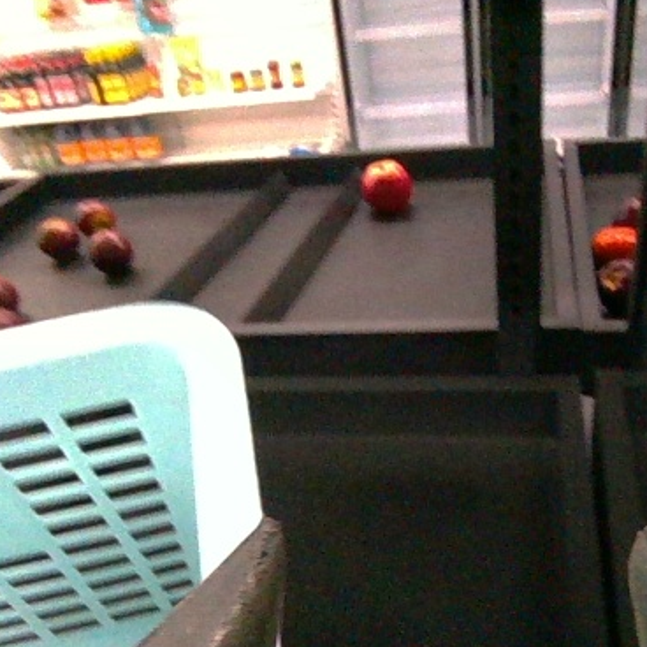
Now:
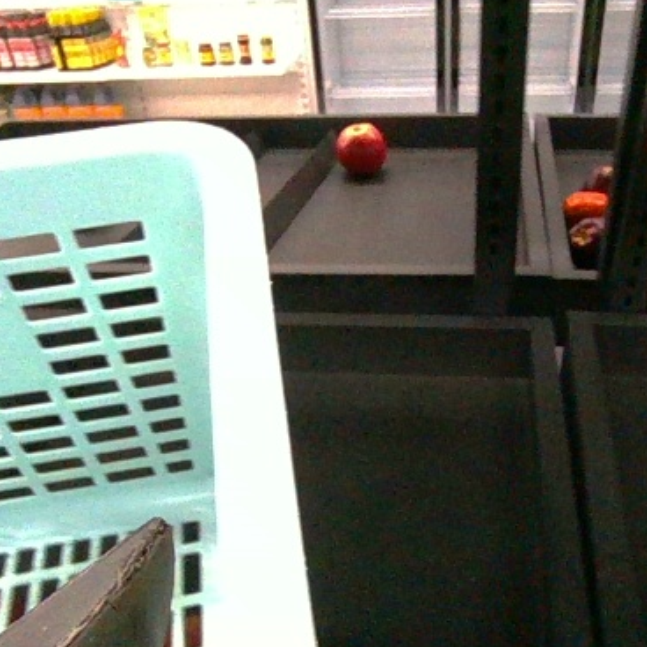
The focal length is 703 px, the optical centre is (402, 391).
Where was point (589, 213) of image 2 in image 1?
[619, 253]
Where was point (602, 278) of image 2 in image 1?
[632, 331]
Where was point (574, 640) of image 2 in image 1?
out of view
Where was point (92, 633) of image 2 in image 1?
on the gripper
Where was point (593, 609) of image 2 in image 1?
out of view
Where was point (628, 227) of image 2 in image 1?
out of view
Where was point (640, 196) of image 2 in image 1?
out of view
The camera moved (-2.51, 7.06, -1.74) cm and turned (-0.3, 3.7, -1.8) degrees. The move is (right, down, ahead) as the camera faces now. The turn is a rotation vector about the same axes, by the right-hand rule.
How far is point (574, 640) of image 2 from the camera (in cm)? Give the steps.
Same point in image 1: out of view, so can't triangulate
Estimated depth ≈ 48.4 cm
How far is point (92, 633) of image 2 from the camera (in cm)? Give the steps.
Same point in image 1: it moves with the camera, so can't triangulate
Estimated depth ≈ 7.6 cm
